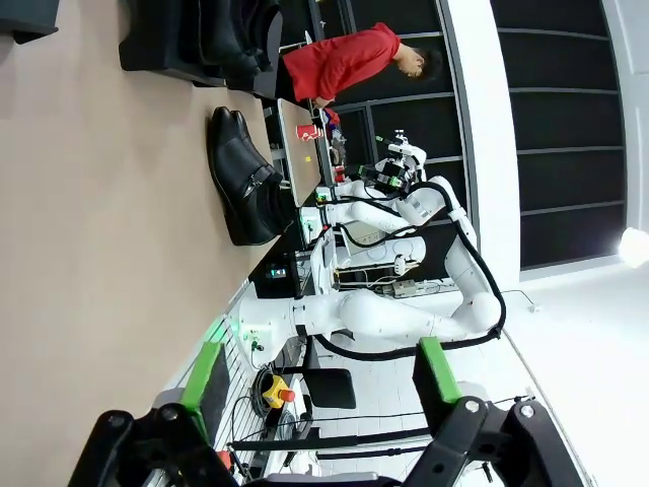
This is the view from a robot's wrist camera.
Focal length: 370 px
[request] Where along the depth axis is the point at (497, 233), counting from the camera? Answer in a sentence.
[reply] Looking through the camera, the point at (497, 233) is about 4.407 metres away.
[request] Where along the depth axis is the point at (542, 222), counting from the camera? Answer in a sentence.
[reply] Looking through the camera, the point at (542, 222) is about 4.383 metres away.
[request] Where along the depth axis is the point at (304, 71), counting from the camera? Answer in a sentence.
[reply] Looking through the camera, the point at (304, 71) is about 2.132 metres away.
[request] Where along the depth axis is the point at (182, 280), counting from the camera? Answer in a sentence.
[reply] Looking through the camera, the point at (182, 280) is about 0.489 metres away.
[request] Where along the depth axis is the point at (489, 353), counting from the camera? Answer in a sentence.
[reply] Looking through the camera, the point at (489, 353) is about 3.491 metres away.
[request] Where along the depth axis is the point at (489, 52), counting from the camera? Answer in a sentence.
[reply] Looking through the camera, the point at (489, 52) is about 3.717 metres away.
